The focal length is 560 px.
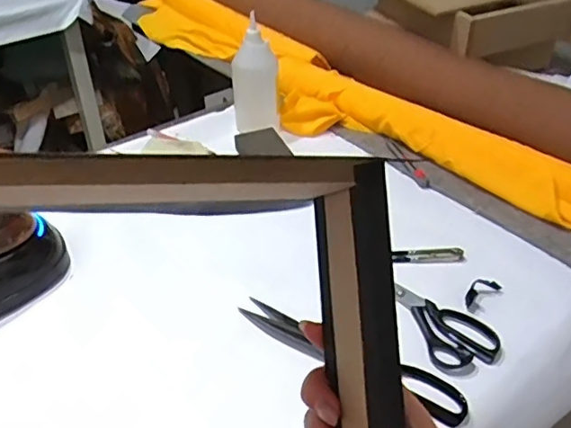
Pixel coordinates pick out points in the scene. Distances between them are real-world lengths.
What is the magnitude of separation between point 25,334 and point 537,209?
66.0 centimetres

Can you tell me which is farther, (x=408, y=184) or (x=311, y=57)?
(x=311, y=57)

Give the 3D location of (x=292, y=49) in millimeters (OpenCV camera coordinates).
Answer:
(14, -325, 1107)

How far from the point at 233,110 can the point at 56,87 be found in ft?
4.30

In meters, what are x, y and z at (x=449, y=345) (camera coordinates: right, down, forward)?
(0.175, 0.141, 0.597)

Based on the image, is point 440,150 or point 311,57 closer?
point 440,150

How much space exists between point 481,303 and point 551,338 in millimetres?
81

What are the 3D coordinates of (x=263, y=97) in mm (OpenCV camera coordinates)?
(-37, -194, 931)

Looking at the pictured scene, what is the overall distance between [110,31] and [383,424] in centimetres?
196.1

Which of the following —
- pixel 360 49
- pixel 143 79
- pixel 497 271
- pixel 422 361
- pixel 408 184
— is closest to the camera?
pixel 422 361

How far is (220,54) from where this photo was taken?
1.23m

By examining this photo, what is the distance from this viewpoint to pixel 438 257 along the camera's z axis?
0.70m

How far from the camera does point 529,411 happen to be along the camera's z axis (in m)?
0.56

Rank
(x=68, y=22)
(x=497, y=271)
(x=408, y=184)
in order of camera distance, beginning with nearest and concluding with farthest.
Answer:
1. (x=497, y=271)
2. (x=408, y=184)
3. (x=68, y=22)

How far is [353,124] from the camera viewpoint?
0.95m

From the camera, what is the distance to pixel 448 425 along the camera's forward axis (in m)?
0.52

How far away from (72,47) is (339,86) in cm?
112.4

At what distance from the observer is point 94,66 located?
6.547ft

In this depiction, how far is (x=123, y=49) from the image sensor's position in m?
2.04

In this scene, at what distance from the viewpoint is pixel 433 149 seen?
854 mm

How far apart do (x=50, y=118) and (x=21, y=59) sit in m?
0.26

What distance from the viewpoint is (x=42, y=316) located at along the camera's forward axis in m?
0.63

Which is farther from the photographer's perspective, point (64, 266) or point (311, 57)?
point (311, 57)
